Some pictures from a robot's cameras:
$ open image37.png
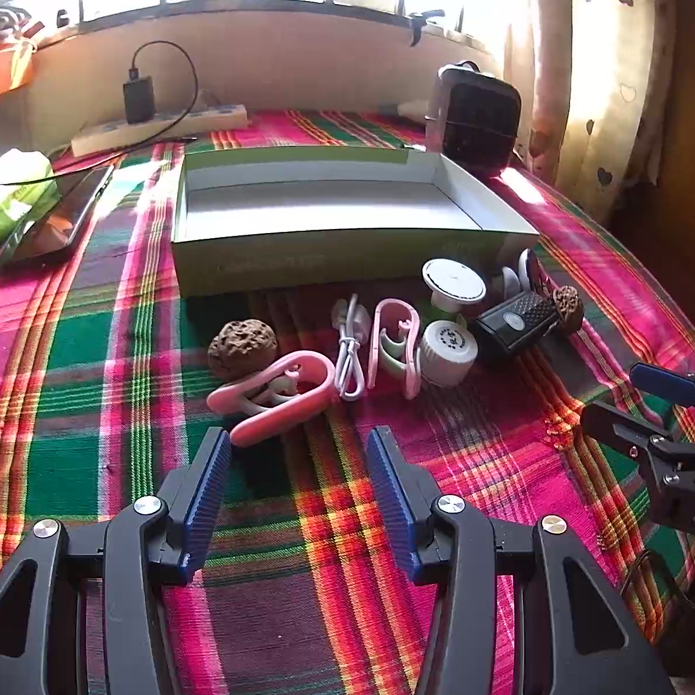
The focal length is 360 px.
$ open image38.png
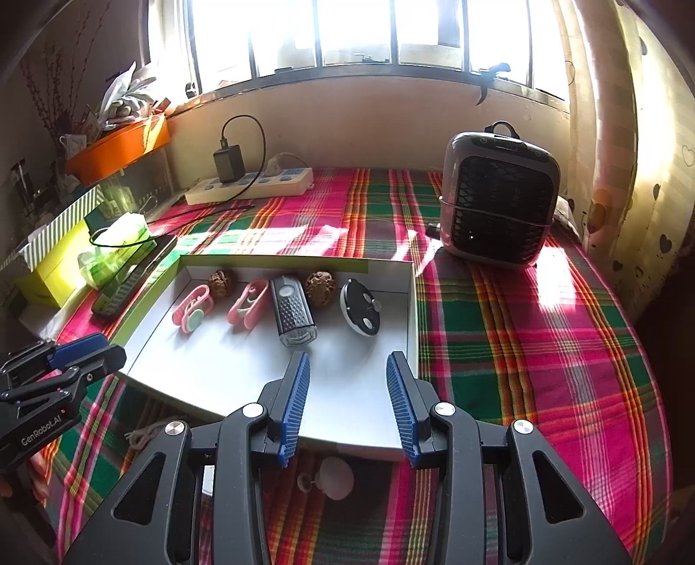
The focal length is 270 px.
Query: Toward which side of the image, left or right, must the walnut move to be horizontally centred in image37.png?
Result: Right.
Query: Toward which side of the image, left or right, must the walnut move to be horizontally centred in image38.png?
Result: Right.
